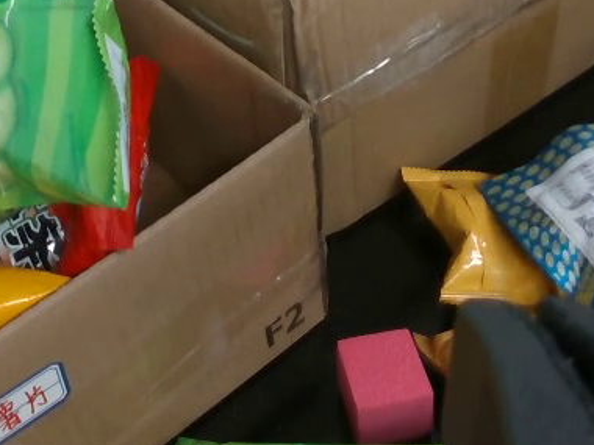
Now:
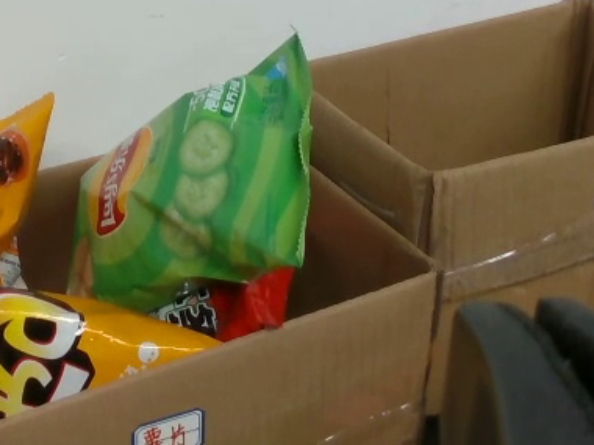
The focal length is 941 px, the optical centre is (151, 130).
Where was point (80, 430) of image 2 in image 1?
out of view
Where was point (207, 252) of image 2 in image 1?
[15, 184]
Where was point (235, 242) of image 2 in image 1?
[40, 181]
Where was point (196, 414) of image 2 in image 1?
[52, 369]
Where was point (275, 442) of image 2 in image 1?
[158, 353]
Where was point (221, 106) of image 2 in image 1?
out of view
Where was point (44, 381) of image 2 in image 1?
out of view
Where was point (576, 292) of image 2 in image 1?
[476, 67]
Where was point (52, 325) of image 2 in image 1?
out of view
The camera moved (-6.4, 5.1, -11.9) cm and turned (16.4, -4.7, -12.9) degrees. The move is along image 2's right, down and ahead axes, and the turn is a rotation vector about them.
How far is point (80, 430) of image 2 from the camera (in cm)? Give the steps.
In image 1: out of view, so can't triangulate
Depth by eye ≈ 42.8 cm
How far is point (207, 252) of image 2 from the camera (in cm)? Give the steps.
In image 1: (15, 184)
Lens distortion: small
Without the rotation = (15, 184) rotated by (-16.4, 4.7, 12.9) degrees = (47, 437)
Disparity in y = 437 − 252 = 185 px
Pixels from centre = 437 − 130 = 307 px
Depth = (focal length × move down − pixels from centre × move ahead) ÷ disparity = (941 × 5.1 − 307 × (-11.9)) ÷ 185 = (4799.1 − (-3653.3)) ÷ 185 = 8452.4 ÷ 185 = 45.7 cm
